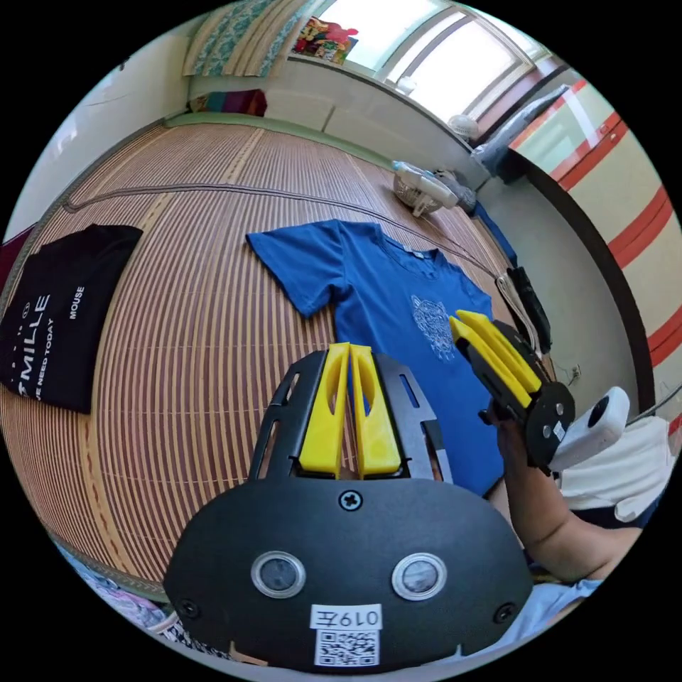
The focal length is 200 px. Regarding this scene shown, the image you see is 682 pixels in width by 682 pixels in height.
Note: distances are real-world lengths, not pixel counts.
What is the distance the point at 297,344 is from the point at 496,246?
8.908ft

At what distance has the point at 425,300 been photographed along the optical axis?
660mm

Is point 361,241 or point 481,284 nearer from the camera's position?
point 361,241

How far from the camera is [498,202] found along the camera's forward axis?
1806 mm

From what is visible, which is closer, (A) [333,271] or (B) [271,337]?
(B) [271,337]

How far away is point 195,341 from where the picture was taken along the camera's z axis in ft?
1.044

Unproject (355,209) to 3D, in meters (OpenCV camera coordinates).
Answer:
(0.048, -0.565, 0.718)

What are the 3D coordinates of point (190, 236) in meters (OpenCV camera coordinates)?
(-0.404, -0.291, 0.387)

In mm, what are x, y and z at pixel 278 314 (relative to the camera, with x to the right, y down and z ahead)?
(-140, -69, 410)

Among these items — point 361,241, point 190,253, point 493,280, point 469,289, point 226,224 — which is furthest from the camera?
point 493,280

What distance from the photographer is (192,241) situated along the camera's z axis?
0.385 meters

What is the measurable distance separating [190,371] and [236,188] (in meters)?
0.660

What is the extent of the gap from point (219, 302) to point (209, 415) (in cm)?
22.7

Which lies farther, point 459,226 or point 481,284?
point 459,226

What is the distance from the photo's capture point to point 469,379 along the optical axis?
632mm

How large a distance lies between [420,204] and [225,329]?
4.313 ft

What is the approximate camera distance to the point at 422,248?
844 mm

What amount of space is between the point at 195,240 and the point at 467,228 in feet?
7.208

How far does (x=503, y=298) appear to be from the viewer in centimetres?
120.2

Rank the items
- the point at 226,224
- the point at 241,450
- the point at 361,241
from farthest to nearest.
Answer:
the point at 361,241 → the point at 226,224 → the point at 241,450

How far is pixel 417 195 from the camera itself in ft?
3.332

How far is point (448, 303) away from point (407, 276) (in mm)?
225

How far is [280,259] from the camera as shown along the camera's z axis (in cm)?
46.2
